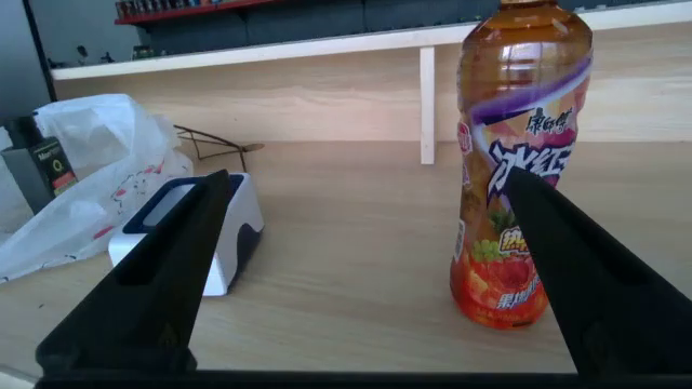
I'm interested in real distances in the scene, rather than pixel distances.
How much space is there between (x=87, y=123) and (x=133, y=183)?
0.669 feet

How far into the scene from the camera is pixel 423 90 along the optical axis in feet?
1.639

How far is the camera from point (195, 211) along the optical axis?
0.325 feet

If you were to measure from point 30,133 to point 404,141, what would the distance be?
561 millimetres

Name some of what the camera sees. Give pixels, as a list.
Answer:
- bottle [519,162]

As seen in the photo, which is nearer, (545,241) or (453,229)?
(545,241)

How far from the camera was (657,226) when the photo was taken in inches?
13.30

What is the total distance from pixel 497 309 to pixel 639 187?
29.6 centimetres

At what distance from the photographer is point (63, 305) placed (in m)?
0.322

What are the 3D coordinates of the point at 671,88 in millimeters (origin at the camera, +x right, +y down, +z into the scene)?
(420, -137, 454)

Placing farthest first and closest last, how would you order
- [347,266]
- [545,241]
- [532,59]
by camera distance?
[347,266], [532,59], [545,241]

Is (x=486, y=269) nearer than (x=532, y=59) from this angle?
No

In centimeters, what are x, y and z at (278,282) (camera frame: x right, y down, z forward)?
(-6.1, 8.0, 32.0)

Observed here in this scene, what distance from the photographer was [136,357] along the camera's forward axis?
0.061m

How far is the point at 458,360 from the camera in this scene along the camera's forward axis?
0.225 metres

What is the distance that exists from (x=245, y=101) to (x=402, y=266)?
1.722 feet

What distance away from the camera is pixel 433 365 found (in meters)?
0.223

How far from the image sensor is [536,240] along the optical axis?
10.4cm
